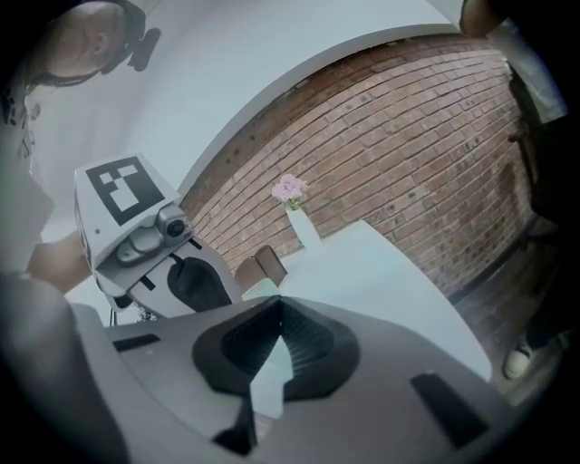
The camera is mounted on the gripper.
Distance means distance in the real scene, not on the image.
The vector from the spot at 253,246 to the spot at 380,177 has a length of 0.686 metres.
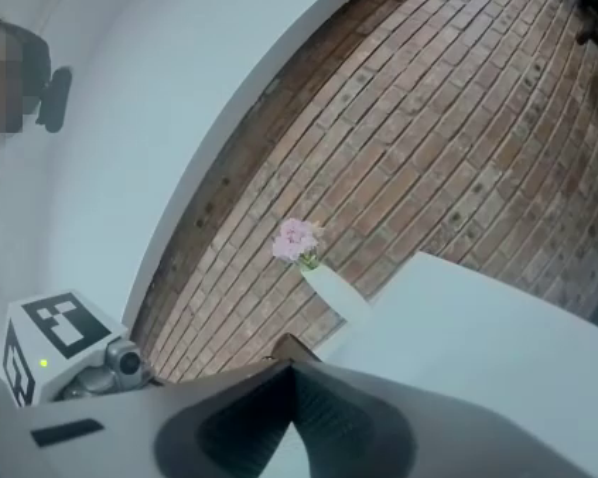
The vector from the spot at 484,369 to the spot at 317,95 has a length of 0.728 metres.
